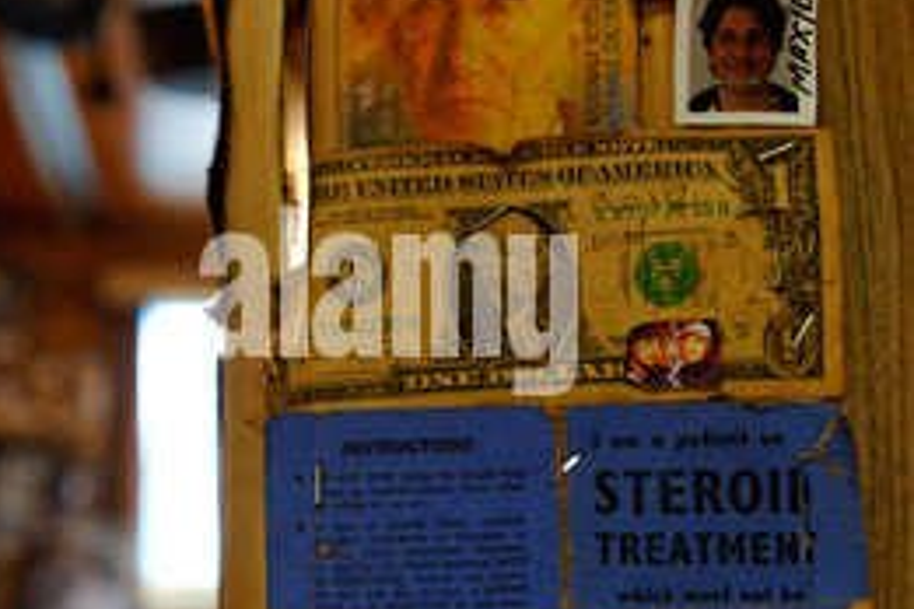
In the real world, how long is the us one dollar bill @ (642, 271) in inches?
6.0 inches.
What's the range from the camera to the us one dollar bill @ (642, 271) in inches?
27.1 inches.
